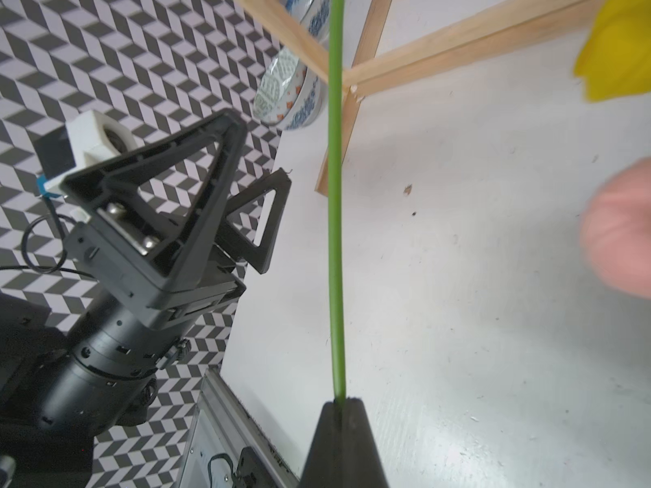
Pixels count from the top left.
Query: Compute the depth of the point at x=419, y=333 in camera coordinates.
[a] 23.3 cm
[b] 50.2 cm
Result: a
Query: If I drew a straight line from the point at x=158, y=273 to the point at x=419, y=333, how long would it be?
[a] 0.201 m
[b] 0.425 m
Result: a
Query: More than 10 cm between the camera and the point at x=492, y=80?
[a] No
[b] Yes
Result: b
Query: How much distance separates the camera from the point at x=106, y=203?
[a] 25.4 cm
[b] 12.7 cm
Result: b
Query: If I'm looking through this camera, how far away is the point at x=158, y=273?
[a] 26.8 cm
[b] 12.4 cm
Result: b
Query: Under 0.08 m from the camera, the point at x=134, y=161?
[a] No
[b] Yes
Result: a
